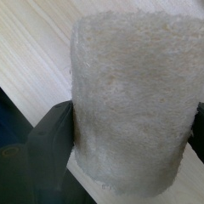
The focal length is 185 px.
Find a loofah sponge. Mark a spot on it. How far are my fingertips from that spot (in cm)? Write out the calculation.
Where the fingertips would meet: at (129, 112), depth ≈ 11.2 cm
Loofah sponge: at (138, 102), depth ≈ 6.9 cm
Forward = object depth - fingertip depth = 6.9 - 11.2 = -4.3 cm
Right of the fingertips ≈ 0.0 cm
Down from the fingertips ≈ -0.6 cm
Distance = √(forward² + right² + down²) = √((-4.3)² + 0.0² + (-0.6)²) = 4.3 cm
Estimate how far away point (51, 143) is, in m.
0.07
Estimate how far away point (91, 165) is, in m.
0.09
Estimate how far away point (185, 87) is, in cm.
6.8
